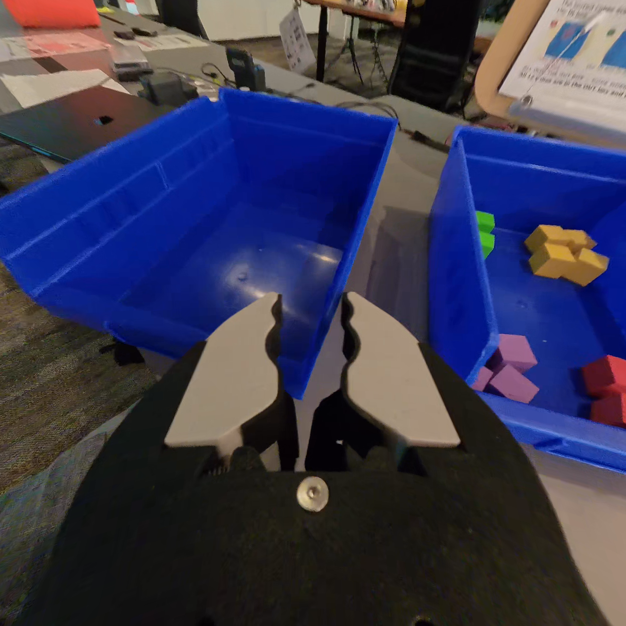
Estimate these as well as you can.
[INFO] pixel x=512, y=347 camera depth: 21 cm
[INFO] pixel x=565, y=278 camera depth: 29 cm
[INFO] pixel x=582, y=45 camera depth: 29 cm
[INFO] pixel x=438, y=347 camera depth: 20 cm
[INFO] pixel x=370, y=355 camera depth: 9 cm
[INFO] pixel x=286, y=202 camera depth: 35 cm
